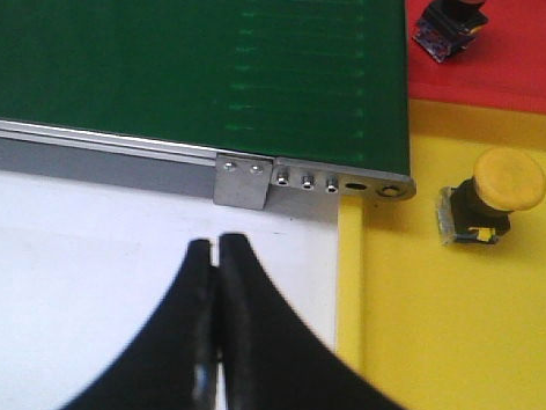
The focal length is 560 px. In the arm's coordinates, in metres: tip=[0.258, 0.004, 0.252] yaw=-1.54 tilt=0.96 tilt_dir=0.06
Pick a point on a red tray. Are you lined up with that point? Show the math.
Red tray: at (529, 45)
Spot straight below the gripper: below the picture
Error right in the picture ~ 0.239 m
Error up in the picture ~ 0.262 m
Picture right, in the arm's axes = (cos(yaw), sin(yaw)) = (cos(-1.54), sin(-1.54)) = (0.031, -1.000)
Picture up, in the arm's axes = (-sin(yaw), cos(yaw)) = (1.000, 0.031)
Move = error right * picture right + error up * picture up = 0.239 * (0.031, -1.000) + 0.262 * (1.000, 0.031) = (0.269, -0.231) m
Goal = tip + move = (0.258, 0.004) + (0.269, -0.231) = (0.527, -0.227) m
Distance to move = sqrt(0.269**2 + (-0.231)**2) = 0.355 m
Lined up (within 0.02 m)? 0.355 >= 0.02, so no
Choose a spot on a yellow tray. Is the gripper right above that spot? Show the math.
Yellow tray: at (449, 323)
Spot straight below the gripper: below the picture
Error right in the picture ~ 0.125 m
Error up in the picture ~ 0.052 m
Picture right, in the arm's axes = (cos(yaw), sin(yaw)) = (cos(-1.54), sin(-1.54)) = (0.031, -1.000)
Picture up, in the arm's axes = (-sin(yaw), cos(yaw)) = (1.000, 0.031)
Move = error right * picture right + error up * picture up = 0.125 * (0.031, -1.000) + 0.052 * (1.000, 0.031) = (0.056, -0.123) m
Goal = tip + move = (0.258, 0.004) + (0.056, -0.123) = (0.314, -0.119) m
Distance to move = sqrt(0.056**2 + (-0.123)**2) = 0.135 m
Lined up (within 0.02 m)? 0.135 >= 0.02, so no
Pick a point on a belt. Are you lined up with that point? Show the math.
Belt: at (124, 45)
Spot straight below the gripper: below the picture
Error right in the picture ~ -0.065 m
Error up in the picture ~ 0.210 m
Picture right, in the arm's axes = (cos(yaw), sin(yaw)) = (cos(-1.54), sin(-1.54)) = (0.031, -1.000)
Picture up, in the arm's axes = (-sin(yaw), cos(yaw)) = (1.000, 0.031)
Move = error right * picture right + error up * picture up = -0.065 * (0.031, -1.000) + 0.210 * (1.000, 0.031) = (0.208, 0.072) m
Goal = tip + move = (0.258, 0.004) + (0.208, 0.072) = (0.466, 0.076) m
Distance to move = sqrt(0.208**2 + 0.072**2) = 0.220 m
Lined up (within 0.02 m)? 0.220 >= 0.02, so no
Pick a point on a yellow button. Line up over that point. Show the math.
Yellow button: at (504, 184)
Spot straight below the gripper: below the picture
Error right in the picture ~ 0.148 m
Error up in the picture ~ 0.104 m
Picture right, in the arm's axes = (cos(yaw), sin(yaw)) = (cos(-1.54), sin(-1.54)) = (0.031, -1.000)
Picture up, in the arm's axes = (-sin(yaw), cos(yaw)) = (1.000, 0.031)
Move = error right * picture right + error up * picture up = 0.148 * (0.031, -1.000) + 0.104 * (1.000, 0.031) = (0.109, -0.145) m
Goal = tip + move = (0.258, 0.004) + (0.109, -0.145) = (0.367, -0.141) m
Distance to move = sqrt(0.109**2 + (-0.145)**2) = 0.181 m
Lined up to begin with (within 0.02 m)? 0.181 >= 0.02, so no
